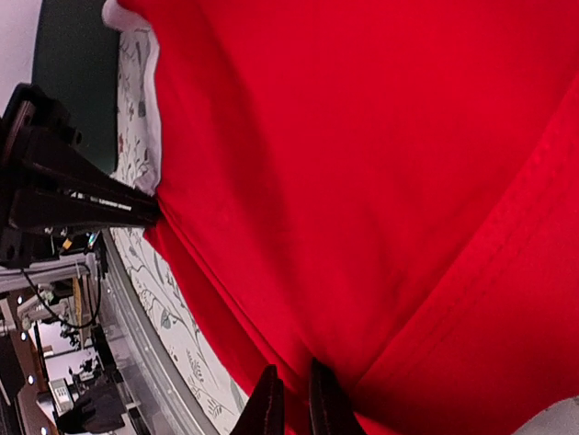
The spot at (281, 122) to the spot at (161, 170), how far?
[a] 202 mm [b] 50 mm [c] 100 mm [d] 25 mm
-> [c] 100 mm
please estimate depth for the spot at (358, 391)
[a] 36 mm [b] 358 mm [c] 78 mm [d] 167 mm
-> [c] 78 mm
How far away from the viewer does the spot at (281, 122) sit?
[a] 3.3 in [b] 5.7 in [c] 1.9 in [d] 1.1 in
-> [a] 3.3 in
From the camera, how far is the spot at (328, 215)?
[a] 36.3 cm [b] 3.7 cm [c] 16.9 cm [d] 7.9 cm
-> [d] 7.9 cm
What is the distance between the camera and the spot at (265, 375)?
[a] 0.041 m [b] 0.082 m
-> [b] 0.082 m
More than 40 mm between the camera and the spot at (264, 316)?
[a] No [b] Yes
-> [b] Yes
